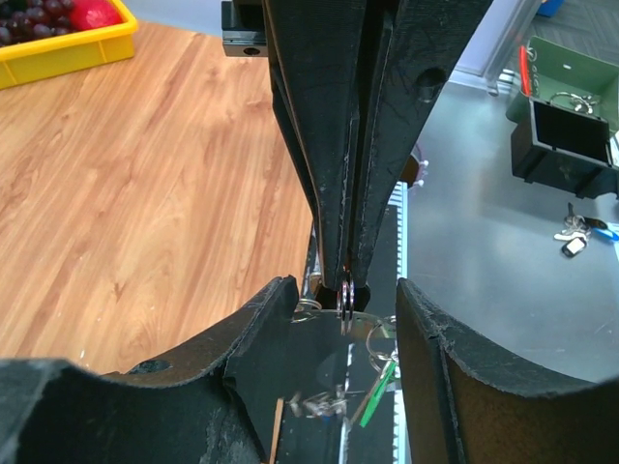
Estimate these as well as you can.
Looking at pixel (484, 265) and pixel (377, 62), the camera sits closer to pixel (377, 62).
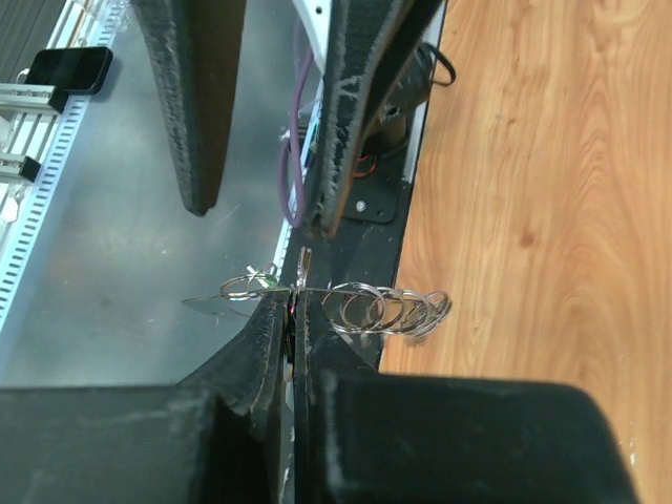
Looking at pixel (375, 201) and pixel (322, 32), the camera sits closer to pixel (322, 32).
